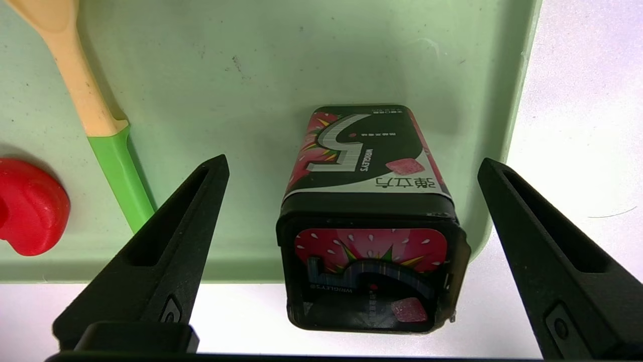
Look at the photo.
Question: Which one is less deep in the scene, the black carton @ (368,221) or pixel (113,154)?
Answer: the black carton @ (368,221)

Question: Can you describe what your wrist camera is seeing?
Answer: Two black gripper fingers are on either side of a dark box-shaped container with pink and green graphics at the edge of a pale green tray, which also holds a wooden utensil with a green end and a shiny red object.

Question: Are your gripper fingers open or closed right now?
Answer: They are open.

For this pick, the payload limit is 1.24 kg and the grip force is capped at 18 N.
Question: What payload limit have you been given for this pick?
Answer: The payload limit is 1.24 kg.

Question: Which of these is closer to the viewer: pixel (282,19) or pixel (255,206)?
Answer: pixel (282,19)

